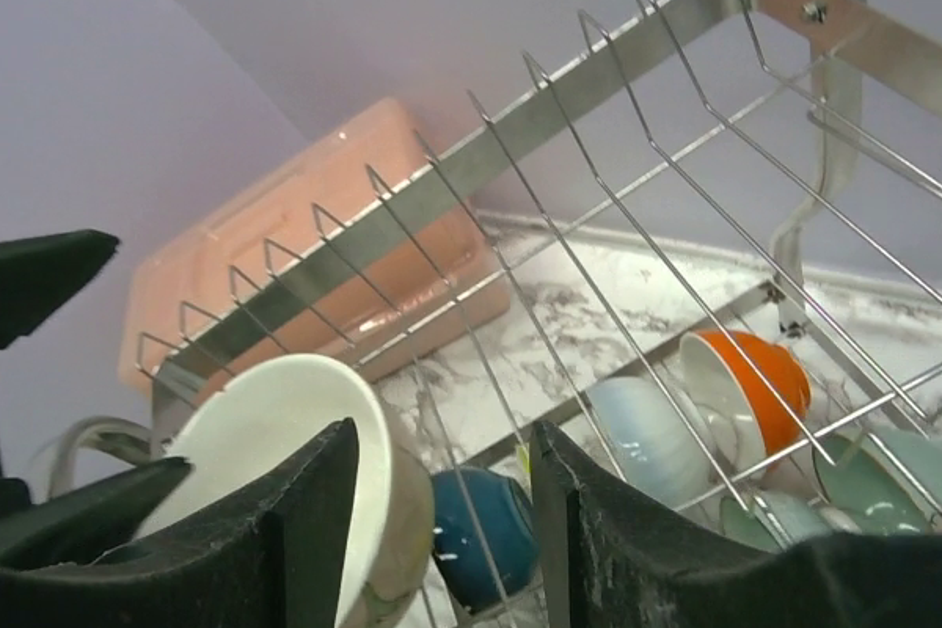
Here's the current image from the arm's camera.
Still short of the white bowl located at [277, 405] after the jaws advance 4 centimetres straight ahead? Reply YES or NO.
YES
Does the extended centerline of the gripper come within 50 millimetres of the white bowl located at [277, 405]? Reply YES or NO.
NO
